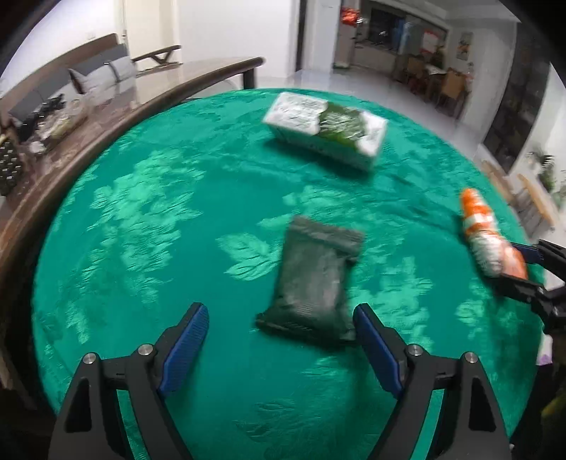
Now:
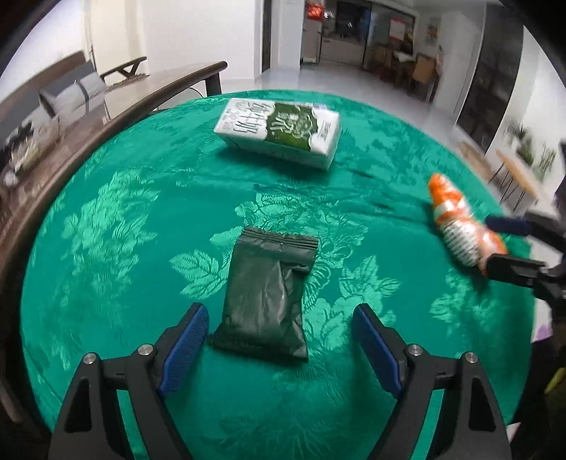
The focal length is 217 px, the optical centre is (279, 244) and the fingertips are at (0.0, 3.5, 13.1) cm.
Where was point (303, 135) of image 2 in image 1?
[352, 136]
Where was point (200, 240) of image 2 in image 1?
[247, 223]
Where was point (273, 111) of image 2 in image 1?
[325, 110]
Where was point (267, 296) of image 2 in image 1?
[321, 281]
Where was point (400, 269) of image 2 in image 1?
[434, 271]
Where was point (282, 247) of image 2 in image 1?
[331, 238]
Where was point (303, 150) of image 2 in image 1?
[351, 151]
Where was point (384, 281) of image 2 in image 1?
[420, 280]
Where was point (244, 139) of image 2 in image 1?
[294, 132]
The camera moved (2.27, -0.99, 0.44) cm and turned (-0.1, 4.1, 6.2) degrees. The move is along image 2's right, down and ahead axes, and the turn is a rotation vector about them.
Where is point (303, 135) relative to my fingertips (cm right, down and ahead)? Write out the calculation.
Same point in image 1: (352, 136)
Lens distortion: too large to triangulate
Estimated depth ≈ 17.1 cm
Right of the camera ≈ 2.1 cm
Down from the camera ≈ -9.5 cm
Offset = (right, down, depth) - fingertips = (2.1, -9.5, 17.1) - (0.0, 3.5, 13.1) = (2.1, -13.0, 4.0) cm
Between the fingers? no
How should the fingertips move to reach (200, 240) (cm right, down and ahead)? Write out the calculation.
Same point in image 1: (247, 223)
Lens distortion: too large to triangulate
Estimated depth ≈ 15.3 cm
Right of the camera ≈ -5.9 cm
Down from the camera ≈ -0.4 cm
Offset = (right, down, depth) - fingertips = (-5.9, -0.4, 15.3) - (0.0, 3.5, 13.1) = (-5.9, -3.9, 2.2) cm
Between the fingers? no
